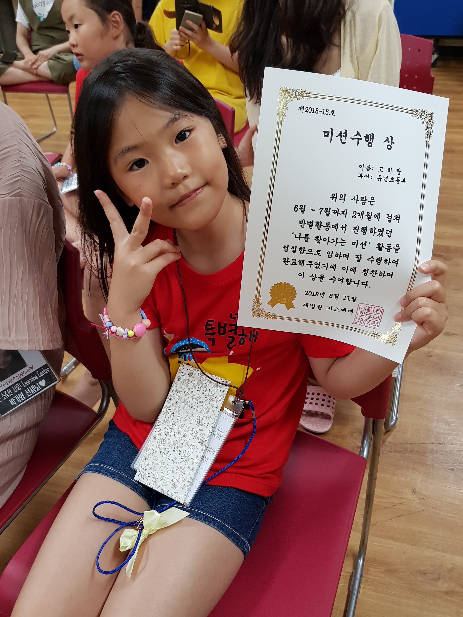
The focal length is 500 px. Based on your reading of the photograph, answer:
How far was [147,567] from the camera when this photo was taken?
733mm

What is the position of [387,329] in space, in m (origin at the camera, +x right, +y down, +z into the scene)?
(0.20, 0.03, 0.66)

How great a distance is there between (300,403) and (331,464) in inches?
5.0

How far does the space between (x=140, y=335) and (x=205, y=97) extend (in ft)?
1.35

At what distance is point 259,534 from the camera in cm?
85

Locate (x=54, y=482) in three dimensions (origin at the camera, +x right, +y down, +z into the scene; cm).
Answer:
(-53, 52, 150)

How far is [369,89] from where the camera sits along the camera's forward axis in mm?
586

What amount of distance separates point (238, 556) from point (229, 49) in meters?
1.80

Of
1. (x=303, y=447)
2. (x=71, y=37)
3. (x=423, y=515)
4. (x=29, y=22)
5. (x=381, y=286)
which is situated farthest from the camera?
(x=29, y=22)

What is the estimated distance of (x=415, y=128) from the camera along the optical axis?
589mm

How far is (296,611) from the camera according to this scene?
0.74 metres

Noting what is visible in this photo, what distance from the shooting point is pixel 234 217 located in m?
0.90

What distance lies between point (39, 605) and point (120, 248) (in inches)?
21.0

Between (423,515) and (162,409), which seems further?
(423,515)

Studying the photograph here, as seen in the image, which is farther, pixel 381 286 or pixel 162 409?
pixel 162 409

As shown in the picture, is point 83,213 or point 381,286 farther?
point 83,213

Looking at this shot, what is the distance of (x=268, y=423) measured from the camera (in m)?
0.88

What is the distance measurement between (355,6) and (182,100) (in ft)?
3.45

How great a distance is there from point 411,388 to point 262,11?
1.33m

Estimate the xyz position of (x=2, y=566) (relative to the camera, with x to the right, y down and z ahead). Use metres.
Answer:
(-0.60, 0.67, 1.31)

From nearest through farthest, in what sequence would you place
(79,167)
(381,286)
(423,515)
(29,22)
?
(381,286), (79,167), (423,515), (29,22)

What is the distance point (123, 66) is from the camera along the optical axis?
29.9 inches

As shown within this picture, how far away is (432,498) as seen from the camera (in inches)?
53.5
